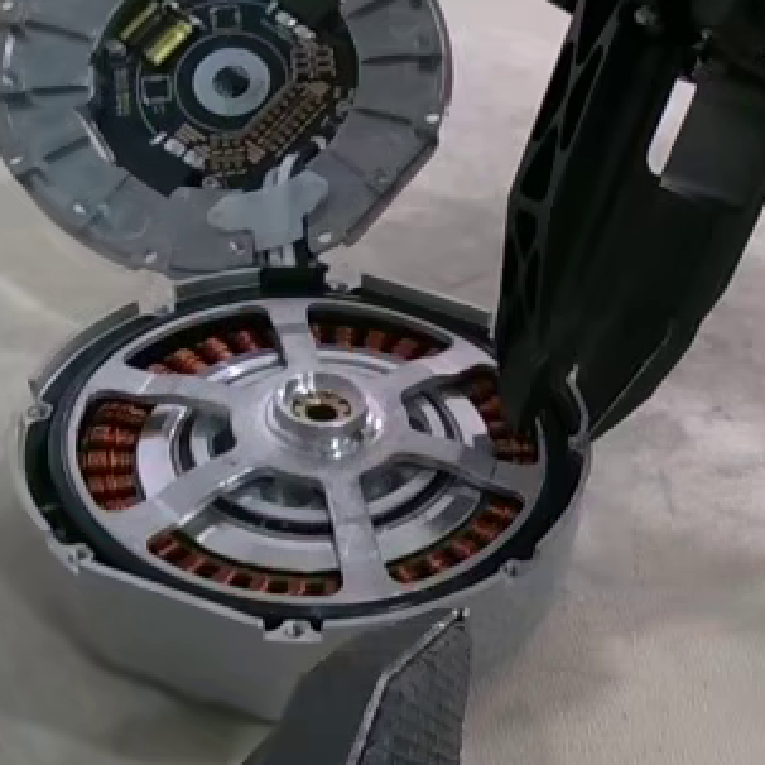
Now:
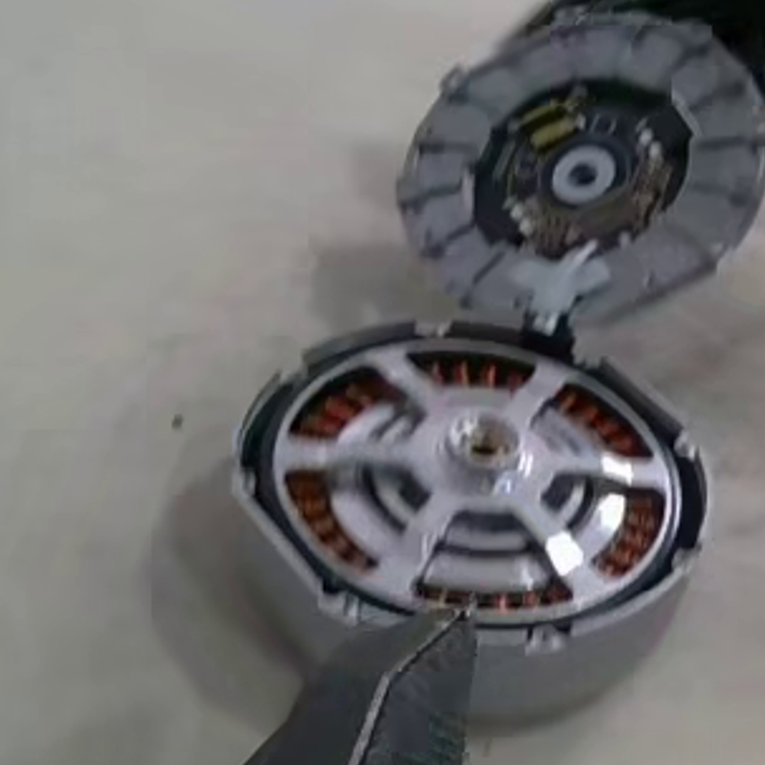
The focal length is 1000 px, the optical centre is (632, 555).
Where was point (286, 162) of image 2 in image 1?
hidden
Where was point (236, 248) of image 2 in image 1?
hidden
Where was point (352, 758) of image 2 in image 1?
on the gripper
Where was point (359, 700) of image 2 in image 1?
on the gripper
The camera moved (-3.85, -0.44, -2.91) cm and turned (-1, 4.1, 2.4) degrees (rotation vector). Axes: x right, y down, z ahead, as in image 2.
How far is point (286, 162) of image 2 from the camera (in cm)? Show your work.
Same point in image 1: hidden, so can't triangulate
Depth ≈ 27.6 cm
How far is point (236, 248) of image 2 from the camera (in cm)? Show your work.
Same point in image 1: hidden, so can't triangulate
Depth ≈ 24.6 cm
